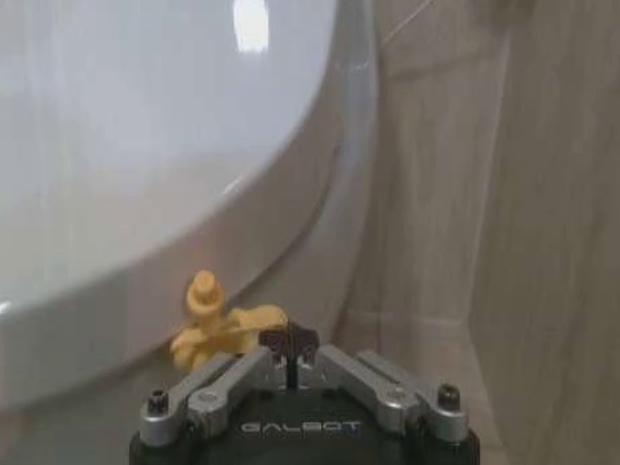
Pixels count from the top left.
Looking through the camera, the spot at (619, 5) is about 481 millimeters away.
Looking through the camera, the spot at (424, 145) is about 774 millimeters away.
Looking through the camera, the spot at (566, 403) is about 544 millimeters away.
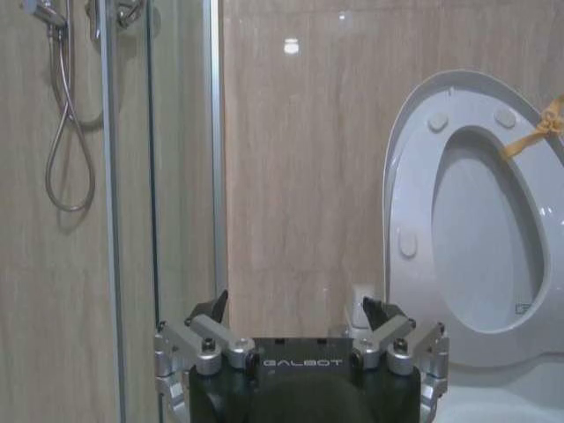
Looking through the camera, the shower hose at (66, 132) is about 909 millimeters away.
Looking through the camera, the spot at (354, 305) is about 745 millimeters away.
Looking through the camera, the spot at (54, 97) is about 912 millimeters away.
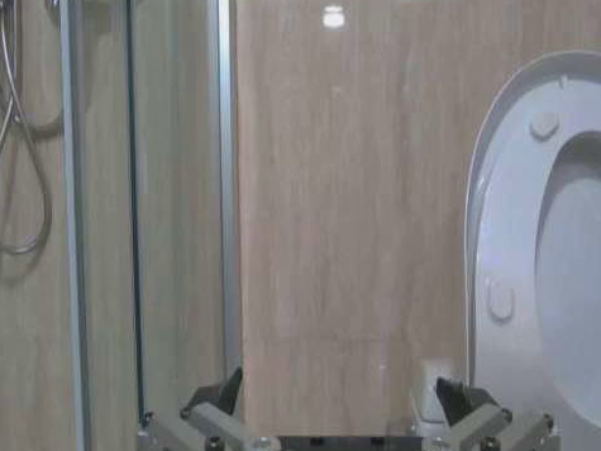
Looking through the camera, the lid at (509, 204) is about 550 millimeters away.
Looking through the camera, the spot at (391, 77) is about 868 millimeters away.
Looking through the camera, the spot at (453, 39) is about 858 millimeters away.
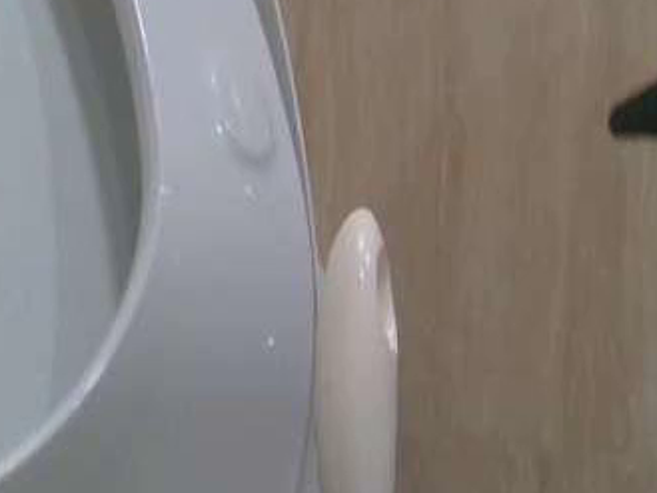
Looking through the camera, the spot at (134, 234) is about 291 millimeters away.
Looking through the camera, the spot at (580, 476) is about 507 millimeters away.
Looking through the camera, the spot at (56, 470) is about 221 millimeters away.
